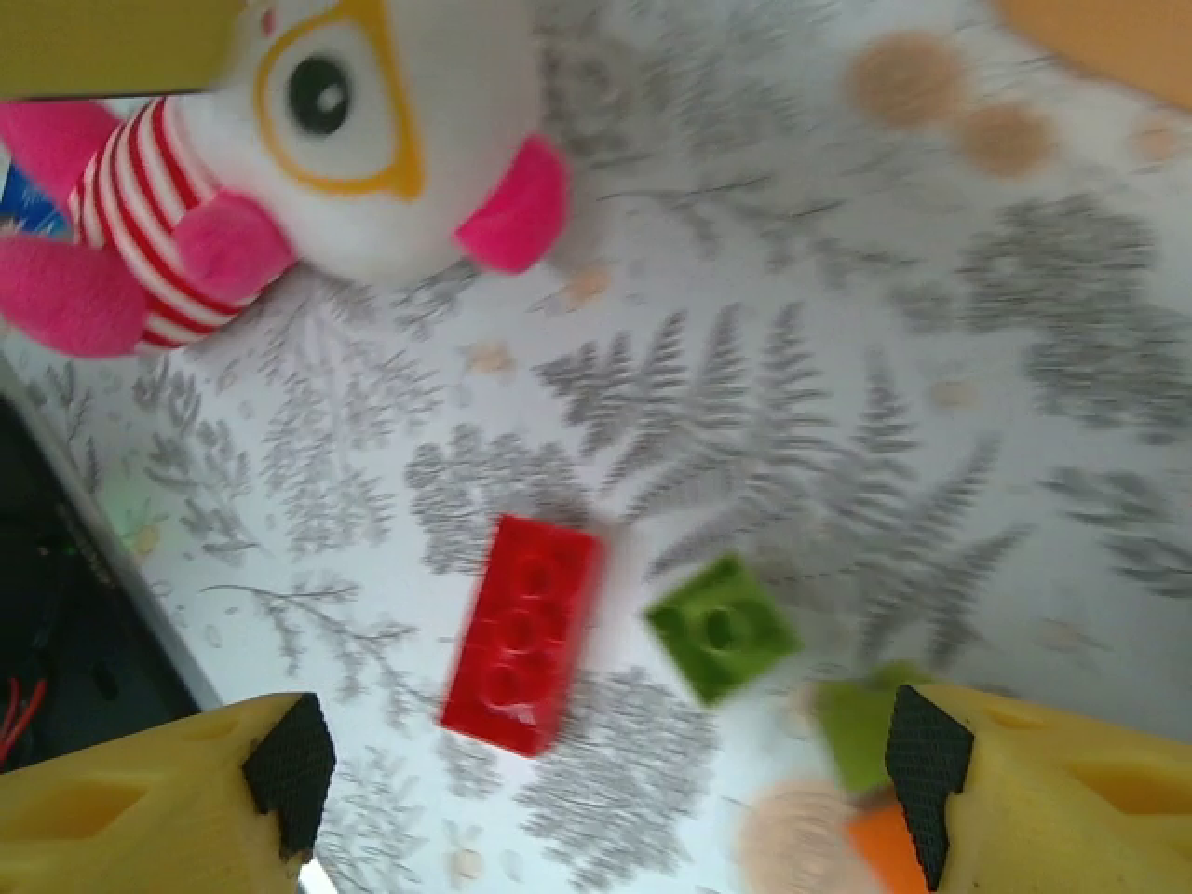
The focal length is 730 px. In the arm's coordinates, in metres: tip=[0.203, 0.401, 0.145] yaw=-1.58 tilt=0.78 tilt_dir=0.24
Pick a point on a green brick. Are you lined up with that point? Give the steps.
Green brick: pixel (725, 626)
Going straight down, the gripper lands at: (701, 702)
Offset right in the picture ~ 0.008 m
Offset up in the picture ~ 0.020 m
Picture right, in the arm's axes = (cos(yaw), sin(yaw)) = (cos(-1.58), sin(-1.58)) = (-0.009, -1.000)
Picture up, in the arm's axes = (-sin(yaw), cos(yaw)) = (1.000, -0.009)
Move = offset right * picture right + offset up * picture up = 0.008 * (-0.009, -1.000) + 0.020 * (1.000, -0.009) = (0.020, -0.008) m
New position = tip + move = (0.203, 0.401) + (0.020, -0.008) = (0.223, 0.393) m
Distance to move = sqrt(0.020**2 + (-0.008)**2) = 0.022 m
Lined up (within 0.02 m)? 0.022 >= 0.02, so no
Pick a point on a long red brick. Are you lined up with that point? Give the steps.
Long red brick: pixel (524, 634)
Going straight down, the gripper lands at: (701, 702)
Offset right in the picture ~ -0.050 m
Offset up in the picture ~ 0.020 m
Picture right, in the arm's axes = (cos(yaw), sin(yaw)) = (cos(-1.58), sin(-1.58)) = (-0.009, -1.000)
Picture up, in the arm's axes = (-sin(yaw), cos(yaw)) = (1.000, -0.009)
Move = offset right * picture right + offset up * picture up = -0.050 * (-0.009, -1.000) + 0.020 * (1.000, -0.009) = (0.020, 0.050) m
New position = tip + move = (0.203, 0.401) + (0.020, 0.050) = (0.223, 0.451) m
Distance to move = sqrt(0.020**2 + 0.050**2) = 0.054 m
Lined up (within 0.02 m)? 0.054 >= 0.02, so no
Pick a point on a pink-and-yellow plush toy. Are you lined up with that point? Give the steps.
Pink-and-yellow plush toy: pixel (317, 133)
Going straight down, the gripper lands at: (701, 702)
Offset right in the picture ~ -0.093 m
Offset up in the picture ~ 0.155 m
Picture right, in the arm's axes = (cos(yaw), sin(yaw)) = (cos(-1.58), sin(-1.58)) = (-0.009, -1.000)
Picture up, in the arm's axes = (-sin(yaw), cos(yaw)) = (1.000, -0.009)
Move = offset right * picture right + offset up * picture up = -0.093 * (-0.009, -1.000) + 0.155 * (1.000, -0.009) = (0.156, 0.092) m
New position = tip + move = (0.203, 0.401) + (0.156, 0.092) = (0.359, 0.493) m
Distance to move = sqrt(0.156**2 + 0.092**2) = 0.181 m
Lined up (within 0.02 m)? 0.181 >= 0.02, so no
